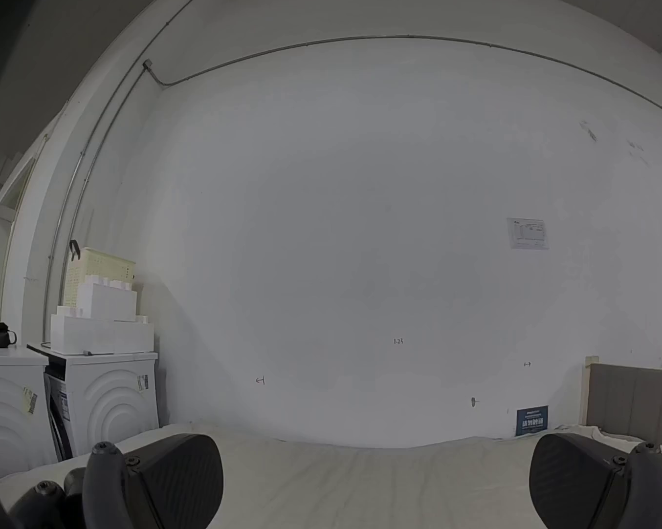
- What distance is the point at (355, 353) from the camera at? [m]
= 1.17
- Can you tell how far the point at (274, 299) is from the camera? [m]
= 1.31
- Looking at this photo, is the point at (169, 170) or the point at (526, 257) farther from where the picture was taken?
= point at (169, 170)
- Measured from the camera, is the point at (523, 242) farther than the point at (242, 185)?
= No
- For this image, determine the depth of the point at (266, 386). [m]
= 1.21
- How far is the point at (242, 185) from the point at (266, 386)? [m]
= 1.09
